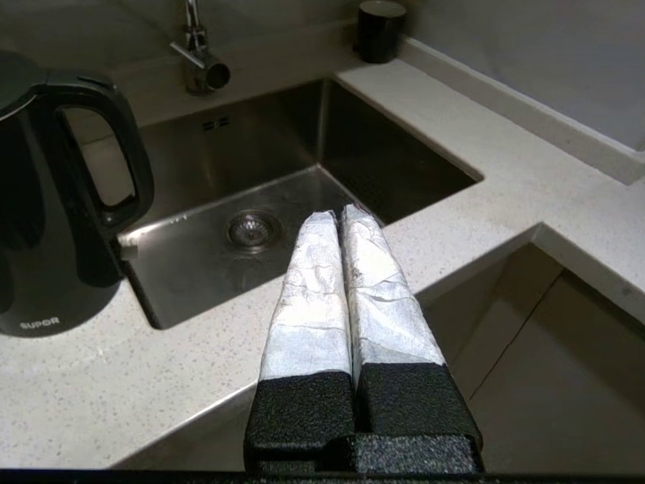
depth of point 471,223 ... 56.5 cm
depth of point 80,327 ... 42.3 cm
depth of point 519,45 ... 69.7 cm
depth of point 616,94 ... 62.1 cm
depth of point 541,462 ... 81.3 cm
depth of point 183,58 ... 70.5 cm
